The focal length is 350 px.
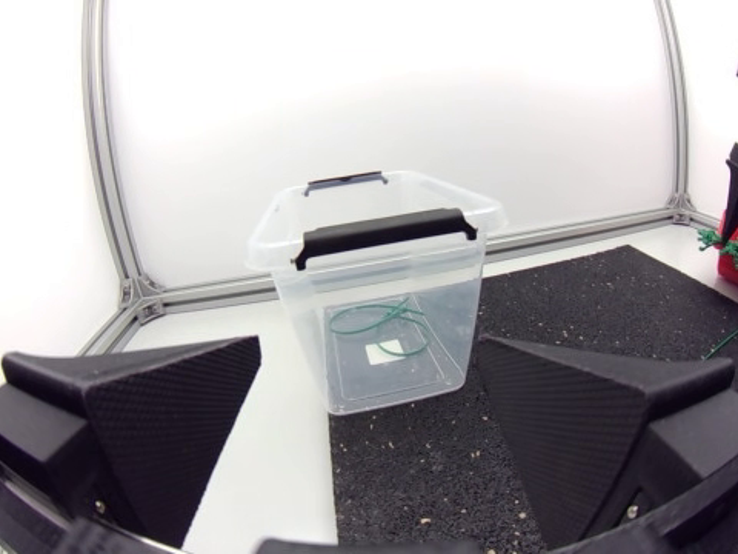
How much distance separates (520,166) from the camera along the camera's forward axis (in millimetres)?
612

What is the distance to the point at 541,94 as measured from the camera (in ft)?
1.840

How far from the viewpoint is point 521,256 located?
24.59 inches

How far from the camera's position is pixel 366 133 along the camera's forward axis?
0.557 meters

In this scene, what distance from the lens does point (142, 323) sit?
540 mm

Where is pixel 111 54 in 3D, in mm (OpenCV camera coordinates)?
(-494, -410, 422)

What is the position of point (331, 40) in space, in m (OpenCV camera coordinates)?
(-0.064, -0.396, 0.487)

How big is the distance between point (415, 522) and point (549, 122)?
2.292ft

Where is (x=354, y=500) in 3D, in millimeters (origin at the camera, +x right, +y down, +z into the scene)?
(-10, 167, 220)

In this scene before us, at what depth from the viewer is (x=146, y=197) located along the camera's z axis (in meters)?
0.542

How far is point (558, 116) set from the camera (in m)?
0.581

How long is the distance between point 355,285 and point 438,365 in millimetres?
117

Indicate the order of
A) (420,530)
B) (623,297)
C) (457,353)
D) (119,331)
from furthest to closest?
1. (119,331)
2. (623,297)
3. (457,353)
4. (420,530)

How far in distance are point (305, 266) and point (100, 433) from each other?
0.180 meters

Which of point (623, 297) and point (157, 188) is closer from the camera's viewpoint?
point (623, 297)

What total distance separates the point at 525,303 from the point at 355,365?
0.917ft

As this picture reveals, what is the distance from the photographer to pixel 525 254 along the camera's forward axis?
625 mm

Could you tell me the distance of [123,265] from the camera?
0.540 meters

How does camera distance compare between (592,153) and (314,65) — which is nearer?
(314,65)

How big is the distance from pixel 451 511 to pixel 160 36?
0.771m

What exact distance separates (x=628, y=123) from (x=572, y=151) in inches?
8.27

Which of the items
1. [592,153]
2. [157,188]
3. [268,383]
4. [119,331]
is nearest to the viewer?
[268,383]

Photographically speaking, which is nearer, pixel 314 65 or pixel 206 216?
pixel 314 65
